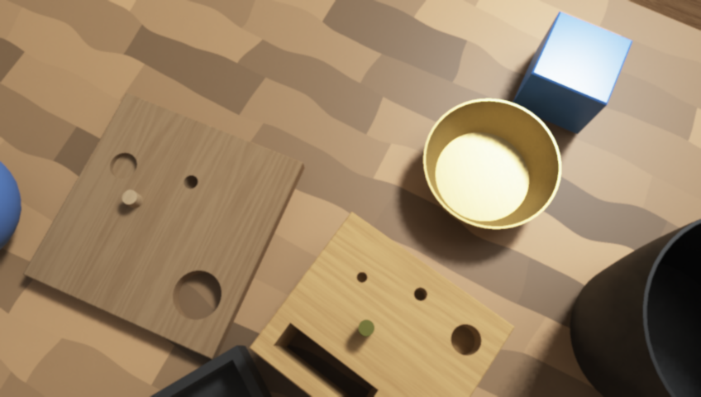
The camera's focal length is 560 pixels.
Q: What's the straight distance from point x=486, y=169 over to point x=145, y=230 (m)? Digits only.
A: 0.192
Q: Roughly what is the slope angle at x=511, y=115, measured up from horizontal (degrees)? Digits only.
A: 75
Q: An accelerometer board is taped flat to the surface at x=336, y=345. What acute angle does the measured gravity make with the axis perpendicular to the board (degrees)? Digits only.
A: 0
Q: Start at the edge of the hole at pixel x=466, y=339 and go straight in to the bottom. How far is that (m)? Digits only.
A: 0.015
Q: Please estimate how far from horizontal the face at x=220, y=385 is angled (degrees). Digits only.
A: 0
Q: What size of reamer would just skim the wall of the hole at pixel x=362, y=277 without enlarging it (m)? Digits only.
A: 0.005
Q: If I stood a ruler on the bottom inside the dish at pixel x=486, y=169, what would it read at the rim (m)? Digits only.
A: 0.024
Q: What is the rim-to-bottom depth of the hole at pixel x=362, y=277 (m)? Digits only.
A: 0.006
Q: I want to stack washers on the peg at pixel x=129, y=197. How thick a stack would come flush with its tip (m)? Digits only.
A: 0.009
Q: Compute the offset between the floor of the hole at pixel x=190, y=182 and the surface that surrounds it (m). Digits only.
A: 0.009
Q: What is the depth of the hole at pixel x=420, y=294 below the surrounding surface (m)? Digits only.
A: 0.010
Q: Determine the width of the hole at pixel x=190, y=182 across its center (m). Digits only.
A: 0.008
